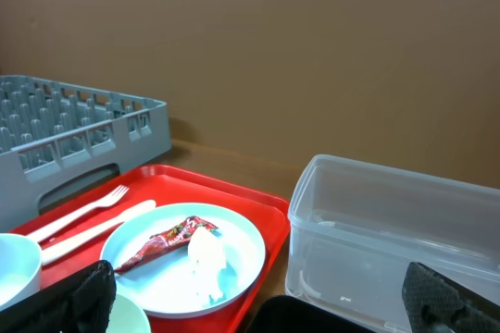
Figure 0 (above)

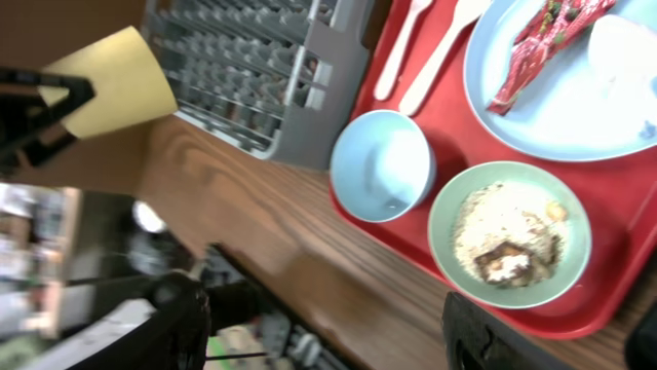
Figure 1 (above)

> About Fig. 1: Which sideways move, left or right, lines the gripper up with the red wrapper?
Right.
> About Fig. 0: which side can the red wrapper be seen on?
Left.
